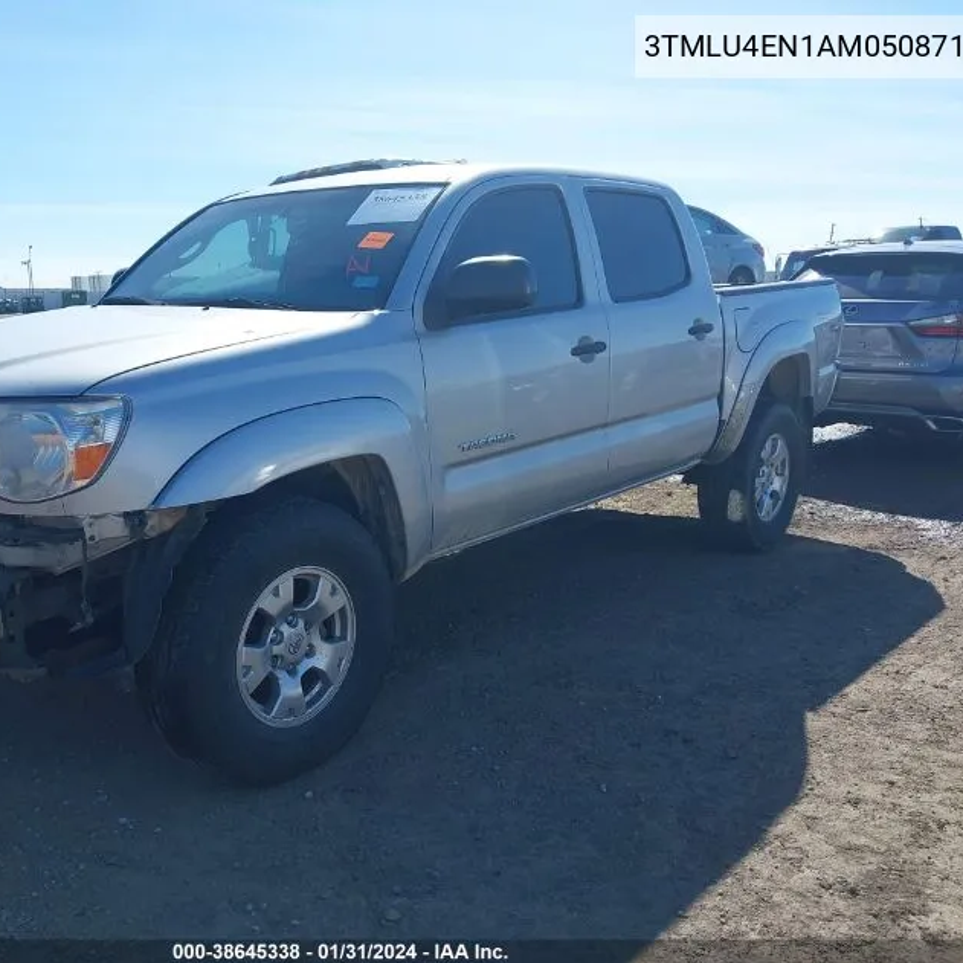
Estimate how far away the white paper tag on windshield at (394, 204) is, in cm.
450.0
